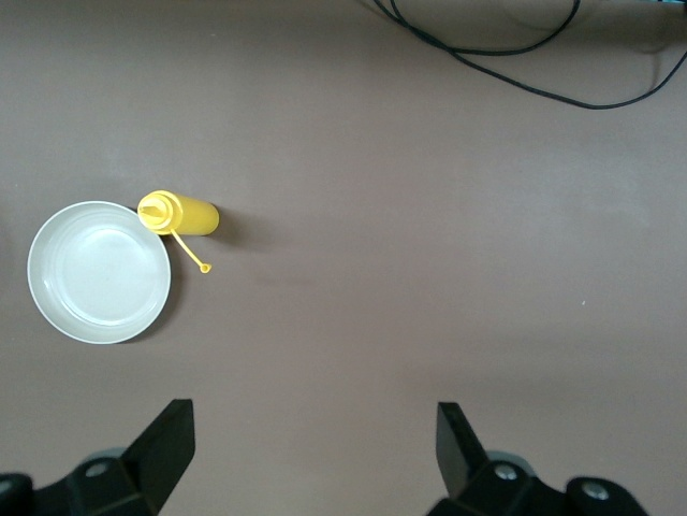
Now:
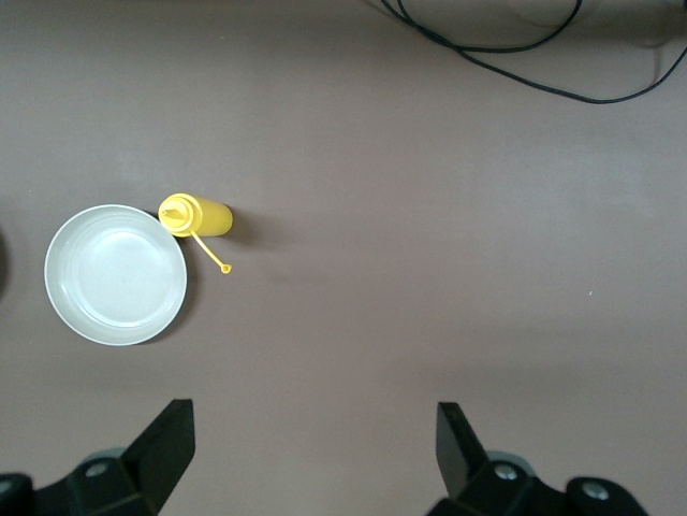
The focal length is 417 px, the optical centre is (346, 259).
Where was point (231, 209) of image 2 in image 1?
[217, 208]
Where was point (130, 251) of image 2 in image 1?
[115, 248]
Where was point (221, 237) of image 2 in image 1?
[207, 236]
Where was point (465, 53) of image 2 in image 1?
[459, 55]
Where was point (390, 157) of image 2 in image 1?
[380, 159]
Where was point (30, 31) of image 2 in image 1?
[20, 25]
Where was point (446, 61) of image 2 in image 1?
[439, 63]
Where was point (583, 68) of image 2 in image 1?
[579, 72]
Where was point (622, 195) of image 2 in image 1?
[617, 202]
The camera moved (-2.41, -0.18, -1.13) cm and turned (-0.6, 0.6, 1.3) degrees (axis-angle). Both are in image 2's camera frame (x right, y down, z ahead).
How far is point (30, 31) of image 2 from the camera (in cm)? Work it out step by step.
Match in image 1: (20, 25)
Lens distortion: small
With the camera's turn undone = (20, 25) rotated by (0.6, -0.6, -1.3) degrees = (6, 25)
Parallax in x = 6 - 30 = -24 px
Pixels from centre = 6 - 346 = -340 px
Depth = (focal length · move right - pixels from centre · move ahead) / parallax = (417 · (-2.41) - (-340) · (-1.13)) / (-24) = (-1004.97 - 384.2) / (-24) = -1389.17 / (-24) = 57.9 cm
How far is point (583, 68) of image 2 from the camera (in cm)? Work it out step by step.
Match in image 1: (579, 72)
Lens distortion: small
With the camera's turn undone = (579, 72) rotated by (0.6, -0.6, -1.3) degrees = (570, 63)
Parallax in x = 570 - 583 = -13 px
Pixels from centre = 570 - 346 = 224 px
Depth = (focal length · move right - pixels from centre · move ahead) / parallax = (417 · (-2.41) - 224 · (-1.13)) / (-13) = (-1004.97 - (-253.12)) / (-13) = -751.85 / (-13) = 57.8 cm
